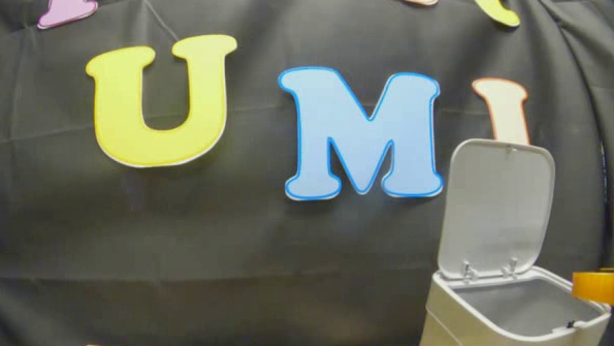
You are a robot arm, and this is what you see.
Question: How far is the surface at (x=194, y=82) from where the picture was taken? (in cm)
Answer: 71.8 centimeters

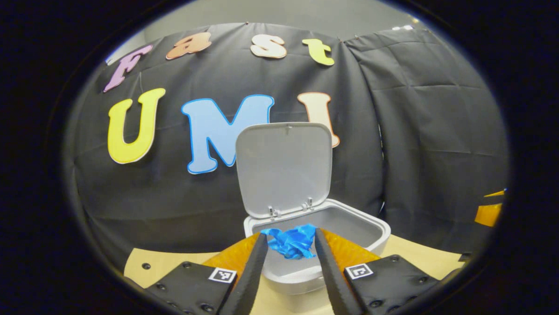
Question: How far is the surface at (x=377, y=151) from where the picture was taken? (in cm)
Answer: 78.9 centimeters

